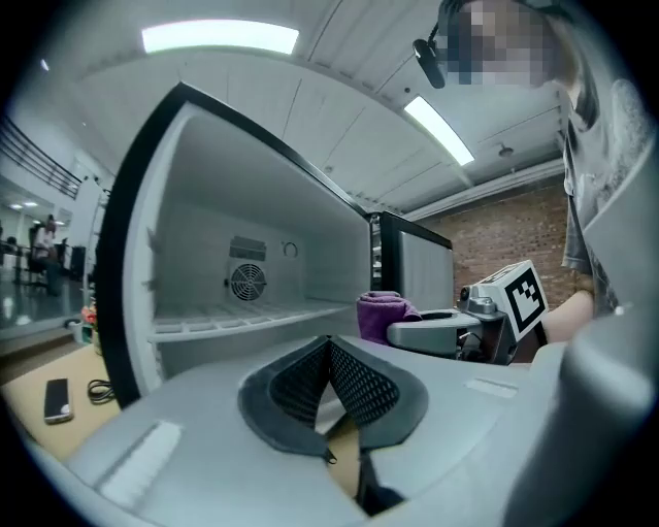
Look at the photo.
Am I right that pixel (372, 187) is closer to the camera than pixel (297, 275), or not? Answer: no
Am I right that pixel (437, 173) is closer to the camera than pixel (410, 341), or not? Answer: no
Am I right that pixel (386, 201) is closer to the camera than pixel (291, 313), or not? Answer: no
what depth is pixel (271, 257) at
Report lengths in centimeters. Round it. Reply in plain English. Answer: Somewhere near 38cm.
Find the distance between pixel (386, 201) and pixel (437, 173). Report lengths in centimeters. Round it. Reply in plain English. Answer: Around 134cm.
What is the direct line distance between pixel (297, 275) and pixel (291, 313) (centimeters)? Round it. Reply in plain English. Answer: Just about 20cm.
